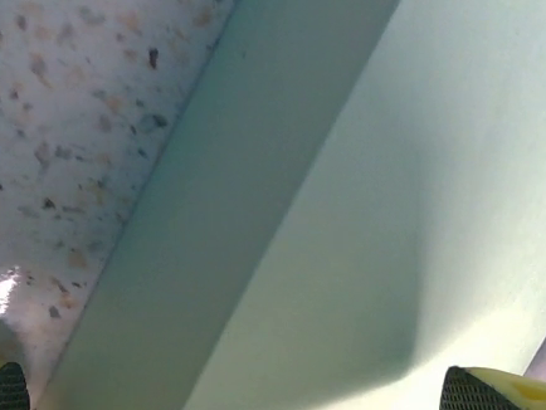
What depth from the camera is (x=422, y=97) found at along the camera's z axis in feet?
0.271

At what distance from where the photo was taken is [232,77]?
88 millimetres

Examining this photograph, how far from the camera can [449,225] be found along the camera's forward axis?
0.101 m

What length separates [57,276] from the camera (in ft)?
0.298

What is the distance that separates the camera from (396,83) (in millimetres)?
77

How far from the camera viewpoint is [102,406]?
83 mm

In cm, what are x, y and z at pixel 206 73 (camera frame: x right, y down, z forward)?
(-1.3, -2.5, 9.4)

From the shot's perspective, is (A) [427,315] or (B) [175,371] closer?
(B) [175,371]

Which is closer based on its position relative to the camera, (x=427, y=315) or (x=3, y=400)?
(x=3, y=400)

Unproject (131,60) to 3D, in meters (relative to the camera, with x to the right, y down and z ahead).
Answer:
(-0.025, -0.026, 0.086)

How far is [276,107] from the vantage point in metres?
0.079

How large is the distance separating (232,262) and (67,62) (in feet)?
0.142

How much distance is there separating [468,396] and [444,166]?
4.1 centimetres

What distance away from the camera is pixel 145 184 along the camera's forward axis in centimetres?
9.5

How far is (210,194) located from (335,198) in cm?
2.1

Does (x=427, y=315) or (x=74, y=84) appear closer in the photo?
(x=74, y=84)

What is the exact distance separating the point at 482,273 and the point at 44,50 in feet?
0.337

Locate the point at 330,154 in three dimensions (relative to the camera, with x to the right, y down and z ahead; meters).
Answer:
(0.008, -0.007, 0.073)

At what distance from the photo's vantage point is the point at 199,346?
0.073 metres

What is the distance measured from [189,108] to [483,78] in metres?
0.054

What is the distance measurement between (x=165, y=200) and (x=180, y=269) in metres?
0.015
